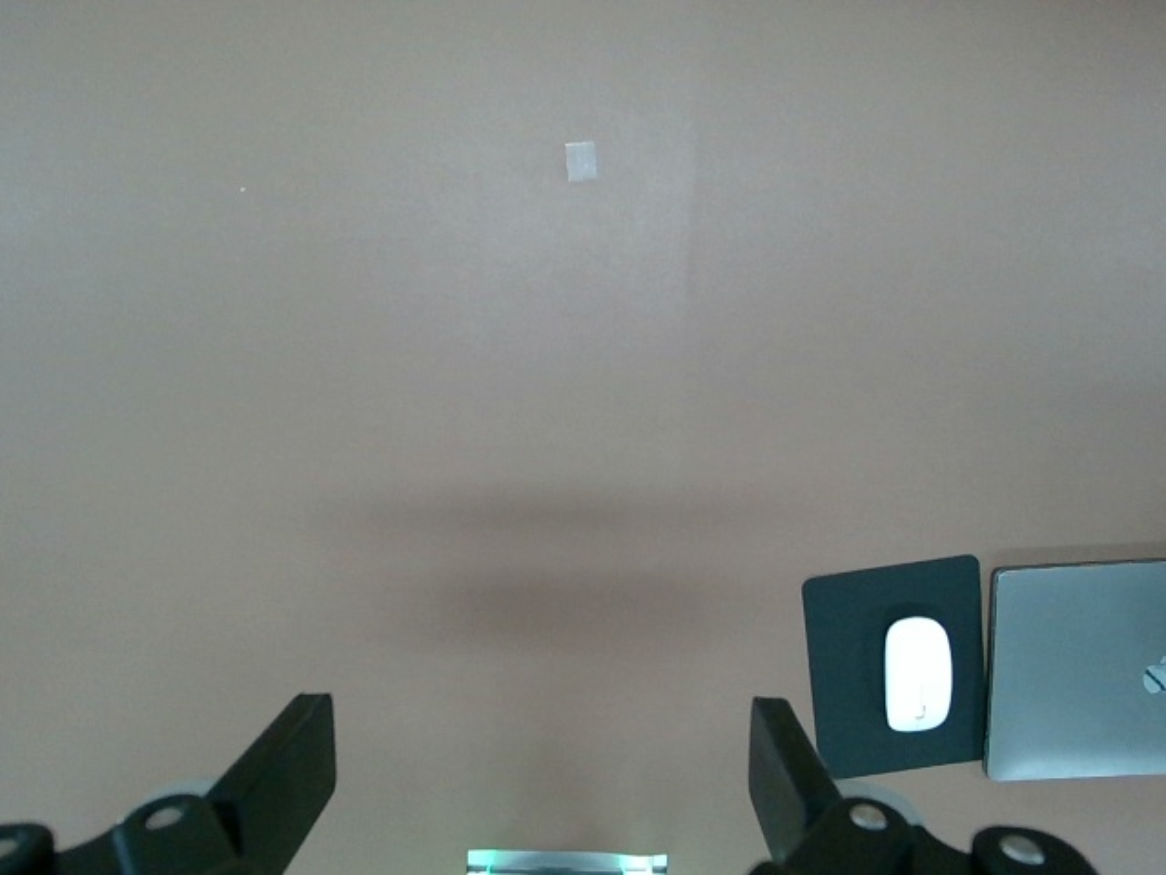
Q: From this view, does the mouse appear wider than 5 inches? Reply YES or NO.
A: NO.
Q: Identify the direction, left or right, in which the mouse must move to be horizontally centred in the picture.
A: left
Q: the spot where the laptop located at (1086, 666) is: what camera-relative move (left/right, up/down, forward/back) gets the mouse located at (919, 675) there? I need it in inches. Count left and down and forward as positive.
A: -6.3, -0.2, 0.4
